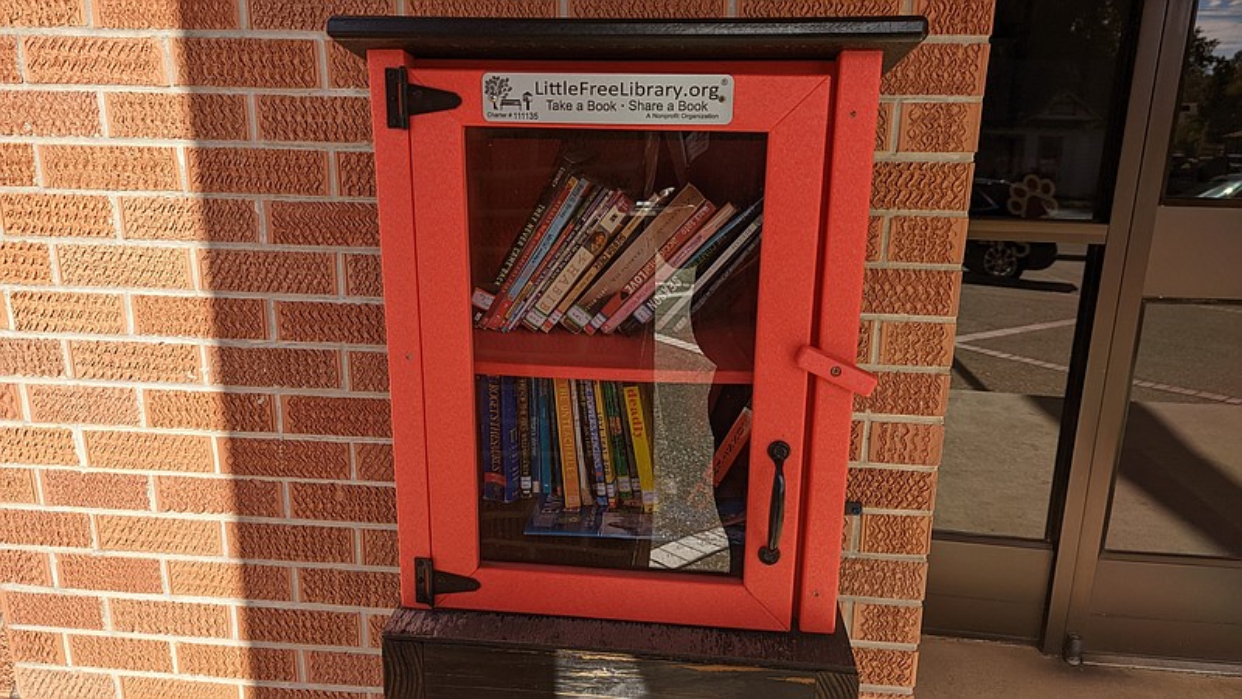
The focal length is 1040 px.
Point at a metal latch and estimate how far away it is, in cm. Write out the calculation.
Position in the image: (836, 370)
Opposite edges: (797, 354), (874, 389)
Size in pixels = √((874 - 797)² + (389 - 354)²) = 85 px
Actual size ≈ 8.6 cm
Distance from the camera = focal length · actual size / size in pixels = 1040 · 8.6 / 85 = 105.2 cm
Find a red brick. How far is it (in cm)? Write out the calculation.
Position in the image: (246, 62)
Opposite edges: (173, 59), (317, 64)
Size in pixels = √((317 - 173)² + (64 - 59)²) = 144 px
Actual size ≈ 19.4 cm
Distance from the camera = focal length · actual size / size in pixels = 1040 · 19.4 / 144 = 140.1 cm
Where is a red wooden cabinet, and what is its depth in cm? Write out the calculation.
Position in the image: (651, 294)
Opposite edges: (614, 24), (627, 615)
Size in pixels = √((627 - 614)² + (615 - 24)²) = 591 px
Actual size ≈ 63.7 cm
Distance from the camera = focal length · actual size / size in pixels = 1040 · 63.7 / 591 = 112.1 cm
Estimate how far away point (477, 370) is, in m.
1.134
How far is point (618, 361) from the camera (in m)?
1.153
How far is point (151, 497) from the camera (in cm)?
153.9
